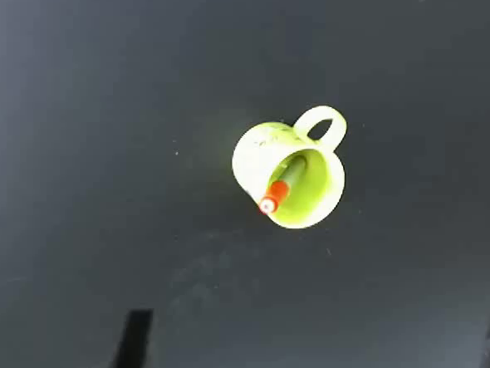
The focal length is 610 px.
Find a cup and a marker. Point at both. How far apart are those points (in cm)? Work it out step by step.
Cup: at (260, 158), depth ≈ 60.4 cm
Marker: at (279, 194), depth ≈ 57.3 cm
Gap in the image plane ≈ 4.3 cm
Depth gap = 60.4 - 57.3 = 3.1 cm
Straight-line distance = sqrt(gap in the image plane^2 + depth gap^2) = sqrt(4.3^2 + 3.1^2) = 5.3 cm
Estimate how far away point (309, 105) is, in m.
0.666
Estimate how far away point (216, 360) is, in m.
0.787
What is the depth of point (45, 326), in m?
0.692
